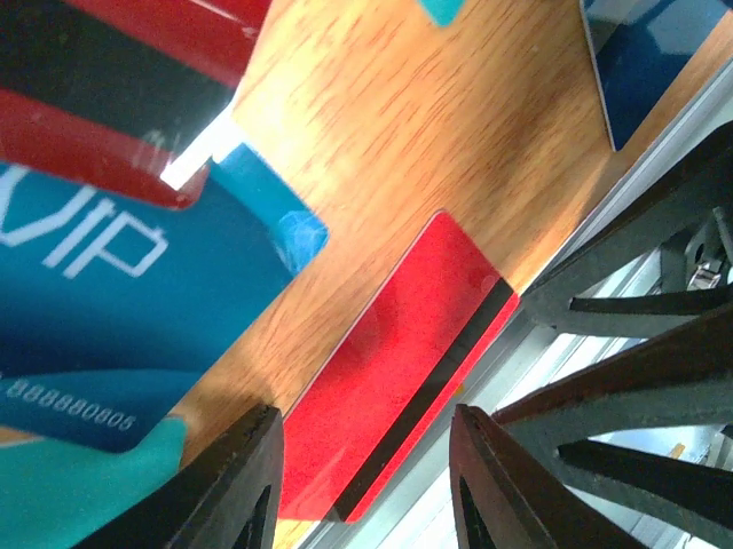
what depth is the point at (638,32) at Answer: Approx. 0.114m
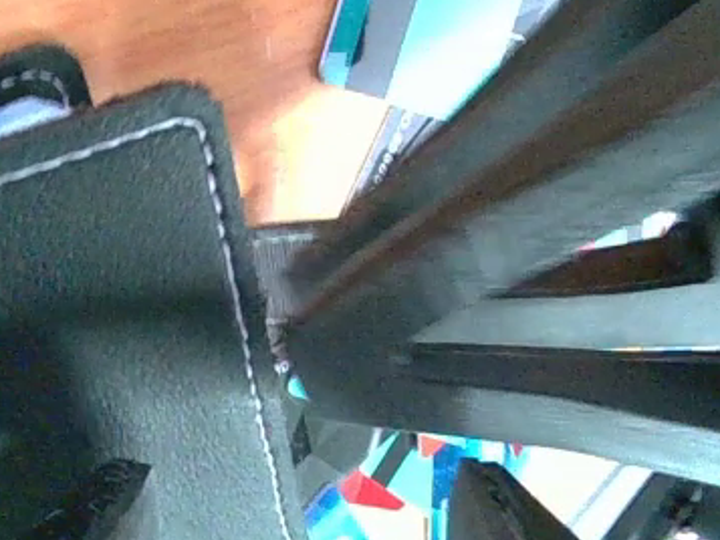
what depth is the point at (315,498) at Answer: Approx. 0.184m
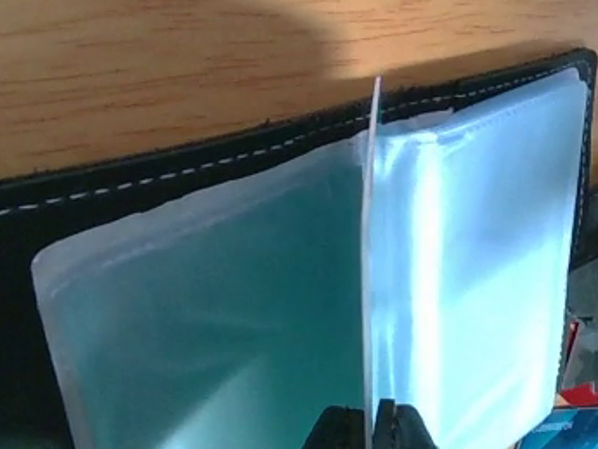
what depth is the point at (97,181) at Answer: Approx. 0.095m
